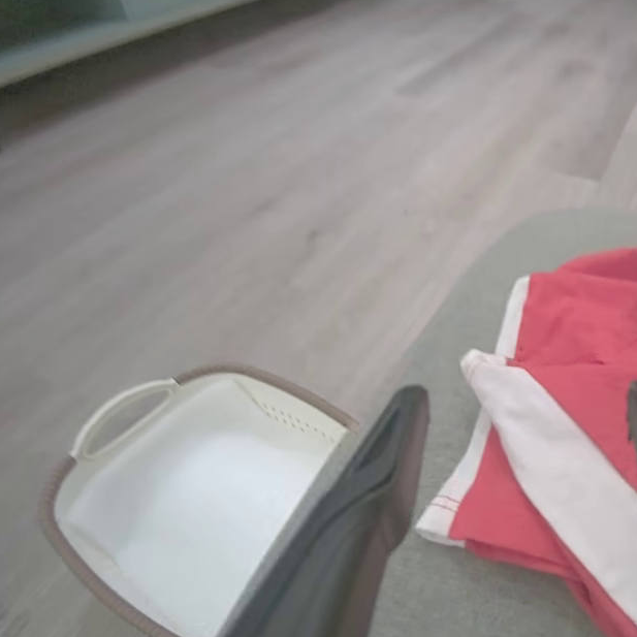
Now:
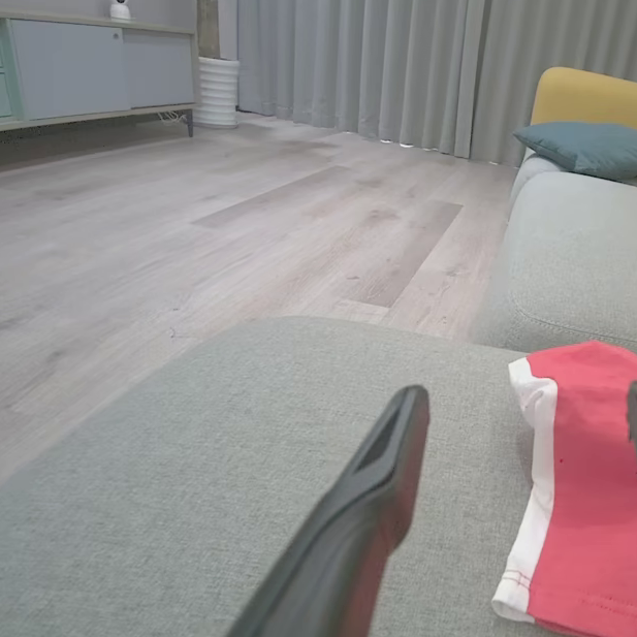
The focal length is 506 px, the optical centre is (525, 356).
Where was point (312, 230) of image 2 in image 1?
[508, 92]
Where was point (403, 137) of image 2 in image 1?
out of view
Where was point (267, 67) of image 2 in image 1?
out of view
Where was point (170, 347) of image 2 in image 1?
[404, 225]
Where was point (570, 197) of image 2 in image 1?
out of view
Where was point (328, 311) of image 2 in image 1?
[539, 184]
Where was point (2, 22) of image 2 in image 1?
out of view
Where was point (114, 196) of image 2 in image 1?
[322, 69]
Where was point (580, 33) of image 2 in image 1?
out of view
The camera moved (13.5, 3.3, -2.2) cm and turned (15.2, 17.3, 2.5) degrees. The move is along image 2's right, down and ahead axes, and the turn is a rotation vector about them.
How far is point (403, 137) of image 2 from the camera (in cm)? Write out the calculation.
Match in image 1: out of view, so can't triangulate
Depth by eye ≈ 352.6 cm
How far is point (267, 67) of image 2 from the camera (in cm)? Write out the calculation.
Match in image 1: out of view, so can't triangulate
Depth by eye ≈ 335.7 cm
